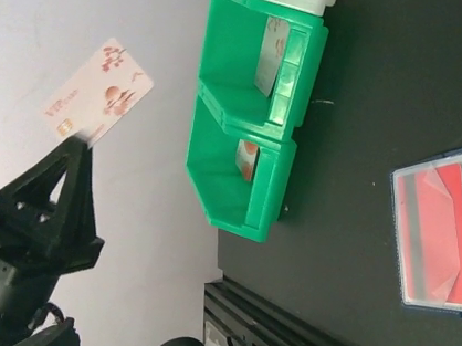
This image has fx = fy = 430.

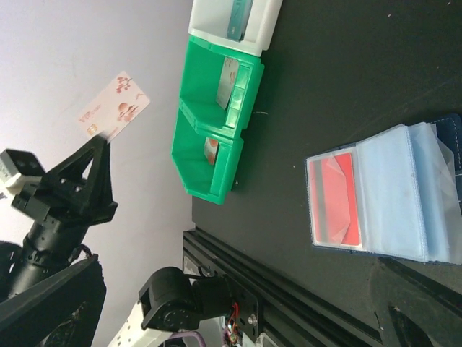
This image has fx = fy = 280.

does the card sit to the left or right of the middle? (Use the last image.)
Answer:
left
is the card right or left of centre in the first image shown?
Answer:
left
